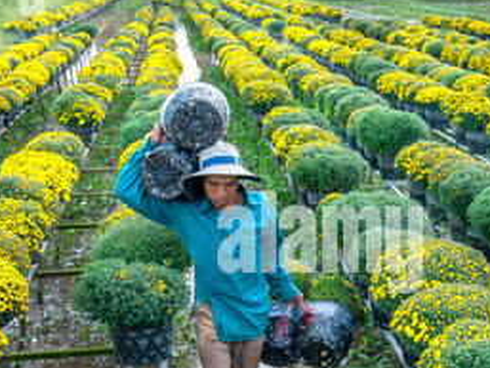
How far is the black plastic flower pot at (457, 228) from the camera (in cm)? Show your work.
Edges: (451, 212), (456, 241)
Real size ≈ 33.5 cm
Size in pixels = √((456 − 451)² + (241 − 212)²) = 29 px
Focal length ≈ 710 px
Distance from the camera = focal length × real size ÷ size in pixels = 710 × 33.5 ÷ 29 = 820.2 cm
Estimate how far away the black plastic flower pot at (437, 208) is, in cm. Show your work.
Edges: (426, 193), (442, 222)
Real size ≈ 40.5 cm
Size in pixels = √((442 − 426)² + (222 − 193)²) = 33 px
Distance from the camera = focal length × real size ÷ size in pixels = 710 × 40.5 ÷ 33 = 871.4 cm
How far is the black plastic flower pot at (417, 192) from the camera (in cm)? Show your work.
Edges: (408, 184), (426, 202)
Real size ≈ 33.7 cm
Size in pixels = √((426 − 408)² + (202 − 184)²) = 25 px
Distance from the camera = focal length × real size ÷ size in pixels = 710 × 33.7 ÷ 25 = 957.1 cm
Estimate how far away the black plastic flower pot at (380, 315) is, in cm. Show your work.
Edges: (369, 304), (389, 322)
Real size ≈ 20.9 cm
Size in pixels = √((389 − 369)² + (322 − 304)²) = 27 px
Distance from the camera = focal length × real size ÷ size in pixels = 710 × 20.9 ÷ 27 = 549.6 cm
